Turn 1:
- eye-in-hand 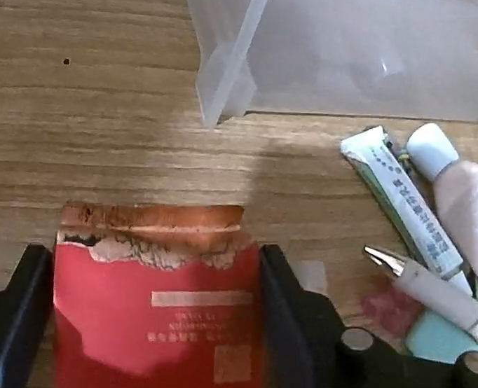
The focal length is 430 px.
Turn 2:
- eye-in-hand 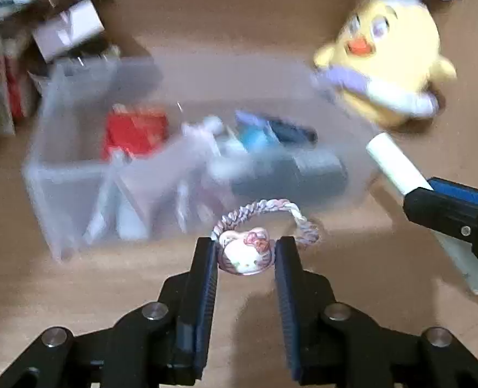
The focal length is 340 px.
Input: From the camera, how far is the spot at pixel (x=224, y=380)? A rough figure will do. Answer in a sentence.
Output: From where the picture was taken, the spot at pixel (x=224, y=380) is about 17 centimetres away.
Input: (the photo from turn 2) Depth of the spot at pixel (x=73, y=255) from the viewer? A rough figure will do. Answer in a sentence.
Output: Along the camera's viewing axis, the spot at pixel (x=73, y=255) is 21 centimetres out.
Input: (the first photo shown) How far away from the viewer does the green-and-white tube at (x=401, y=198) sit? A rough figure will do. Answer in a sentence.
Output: From where the picture was taken, the green-and-white tube at (x=401, y=198) is about 17 centimetres away.
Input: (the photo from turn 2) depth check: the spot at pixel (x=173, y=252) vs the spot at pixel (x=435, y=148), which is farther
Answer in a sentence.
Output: Of the spot at pixel (x=173, y=252) and the spot at pixel (x=435, y=148), the more distant from the viewpoint is the spot at pixel (x=435, y=148).
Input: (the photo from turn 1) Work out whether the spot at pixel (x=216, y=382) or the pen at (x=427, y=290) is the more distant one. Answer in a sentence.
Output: From the camera's viewpoint, the farther of the spot at pixel (x=216, y=382) and the pen at (x=427, y=290) is the pen at (x=427, y=290).
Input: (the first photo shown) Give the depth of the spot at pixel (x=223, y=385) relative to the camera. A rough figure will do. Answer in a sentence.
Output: The distance between the lens and the spot at pixel (x=223, y=385) is 10 centimetres.
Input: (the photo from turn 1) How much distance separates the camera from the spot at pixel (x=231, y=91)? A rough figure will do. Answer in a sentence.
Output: The depth at the spot at pixel (x=231, y=91) is 16 centimetres.
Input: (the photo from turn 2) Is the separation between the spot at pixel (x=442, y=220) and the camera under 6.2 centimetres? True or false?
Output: false
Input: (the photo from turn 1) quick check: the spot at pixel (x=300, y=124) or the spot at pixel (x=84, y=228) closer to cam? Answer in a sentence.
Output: When the spot at pixel (x=300, y=124) and the spot at pixel (x=84, y=228) are compared by distance to the camera, the closer is the spot at pixel (x=84, y=228).
